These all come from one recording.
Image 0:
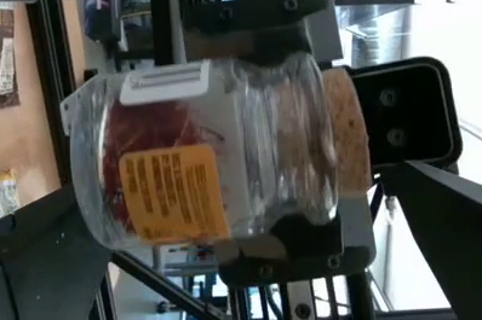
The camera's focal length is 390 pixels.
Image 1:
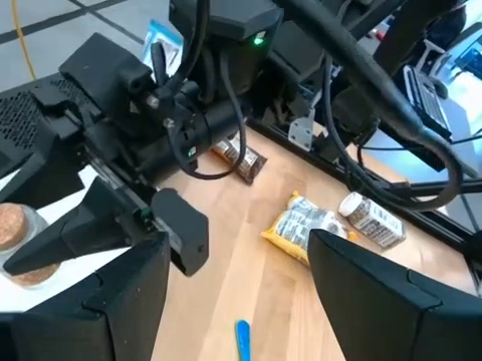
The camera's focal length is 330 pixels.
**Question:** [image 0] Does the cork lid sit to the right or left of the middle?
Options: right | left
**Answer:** right

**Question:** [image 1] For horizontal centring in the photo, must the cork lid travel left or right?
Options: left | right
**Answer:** right

